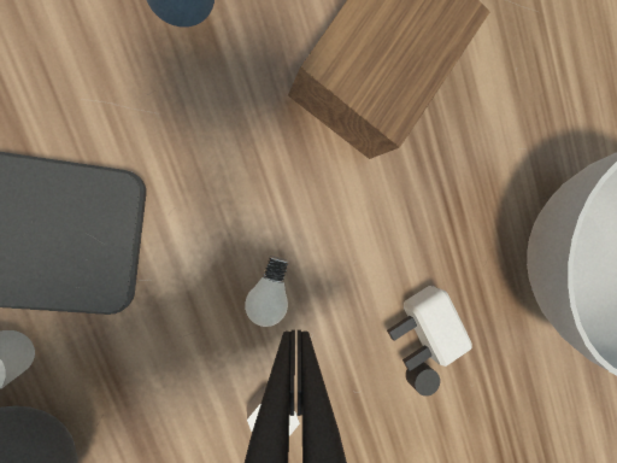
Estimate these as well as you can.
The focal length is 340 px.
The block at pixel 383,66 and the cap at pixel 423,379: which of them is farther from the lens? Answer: cap
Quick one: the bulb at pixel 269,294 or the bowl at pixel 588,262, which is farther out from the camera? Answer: bowl
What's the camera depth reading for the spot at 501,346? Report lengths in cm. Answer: 23.3
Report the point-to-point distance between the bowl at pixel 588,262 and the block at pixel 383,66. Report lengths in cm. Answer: 20.3
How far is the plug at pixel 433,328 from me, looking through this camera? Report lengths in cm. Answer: 20.0
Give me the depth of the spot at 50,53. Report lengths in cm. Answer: 16.9
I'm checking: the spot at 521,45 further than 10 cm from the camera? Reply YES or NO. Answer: YES.
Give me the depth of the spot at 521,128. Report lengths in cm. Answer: 22.6
